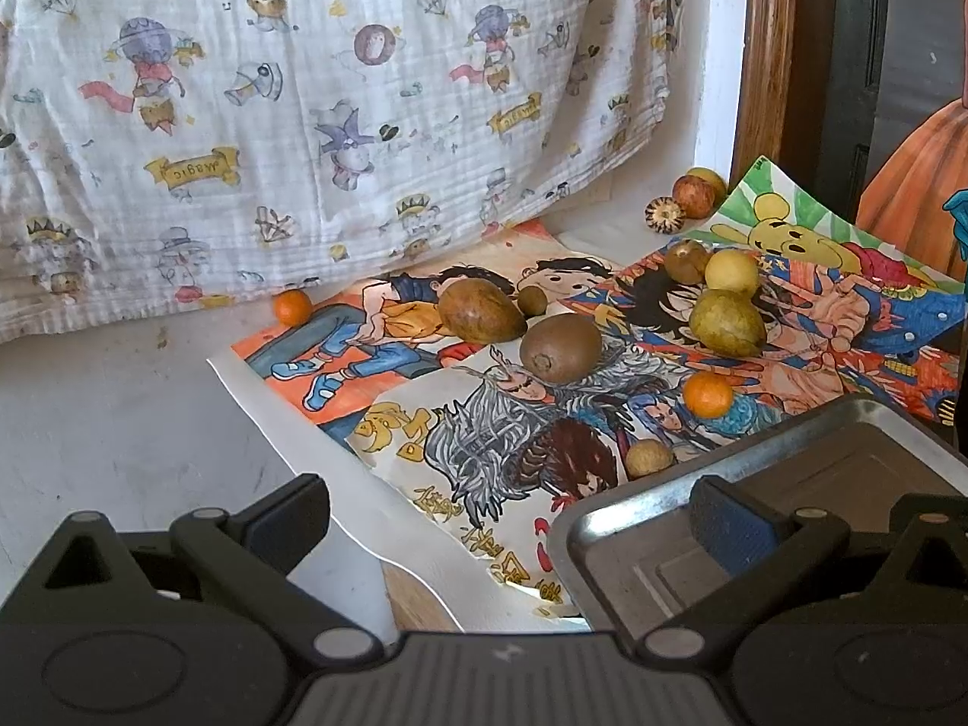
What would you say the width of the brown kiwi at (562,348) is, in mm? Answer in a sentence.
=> The real-world width of the brown kiwi at (562,348) is close to 61 mm.
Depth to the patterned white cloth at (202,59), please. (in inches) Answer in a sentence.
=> The distance between the lens and the patterned white cloth at (202,59) is 13 in.
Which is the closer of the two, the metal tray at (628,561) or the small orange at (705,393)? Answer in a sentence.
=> Weighing the metal tray at (628,561) against the small orange at (705,393) for camera distance, the nearer is the metal tray.
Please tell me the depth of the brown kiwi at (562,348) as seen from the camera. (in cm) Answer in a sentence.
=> From the lens, the brown kiwi at (562,348) is about 40 cm away.
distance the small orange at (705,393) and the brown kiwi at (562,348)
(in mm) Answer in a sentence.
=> The actual distance between the small orange at (705,393) and the brown kiwi at (562,348) is close to 107 mm.
